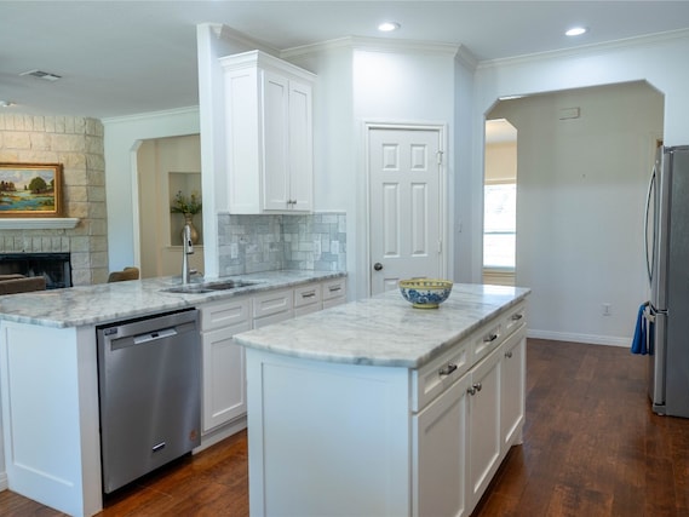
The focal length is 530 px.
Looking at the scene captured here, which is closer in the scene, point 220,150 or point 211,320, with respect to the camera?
point 211,320

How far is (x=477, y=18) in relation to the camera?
12.0 ft

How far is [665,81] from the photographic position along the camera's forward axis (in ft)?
13.2

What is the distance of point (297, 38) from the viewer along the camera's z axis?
405cm

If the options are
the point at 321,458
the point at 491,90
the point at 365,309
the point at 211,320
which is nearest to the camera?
the point at 321,458

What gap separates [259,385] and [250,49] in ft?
9.96

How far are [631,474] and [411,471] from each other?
1.70 meters

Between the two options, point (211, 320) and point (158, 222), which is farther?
point (158, 222)

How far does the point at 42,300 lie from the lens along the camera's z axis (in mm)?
2749

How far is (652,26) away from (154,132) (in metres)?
5.49

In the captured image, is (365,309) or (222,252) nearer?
(365,309)

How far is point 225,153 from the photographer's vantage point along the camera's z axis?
3.79m

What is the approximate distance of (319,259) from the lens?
4376 millimetres

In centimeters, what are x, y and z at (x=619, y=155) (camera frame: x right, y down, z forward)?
(264, -99, 513)

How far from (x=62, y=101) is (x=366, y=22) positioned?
4050mm

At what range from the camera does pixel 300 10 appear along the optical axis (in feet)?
11.4

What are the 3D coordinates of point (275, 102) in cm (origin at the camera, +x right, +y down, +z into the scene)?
(-50, -112, 383)

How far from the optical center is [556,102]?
212 inches

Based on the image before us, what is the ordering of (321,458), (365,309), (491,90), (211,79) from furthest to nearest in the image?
(491,90), (211,79), (365,309), (321,458)

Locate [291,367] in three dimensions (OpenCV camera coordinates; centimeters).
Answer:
(-17, 36, 174)

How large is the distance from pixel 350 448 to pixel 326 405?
151 mm

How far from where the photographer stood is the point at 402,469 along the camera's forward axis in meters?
1.57

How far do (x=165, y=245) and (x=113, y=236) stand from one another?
0.79 metres
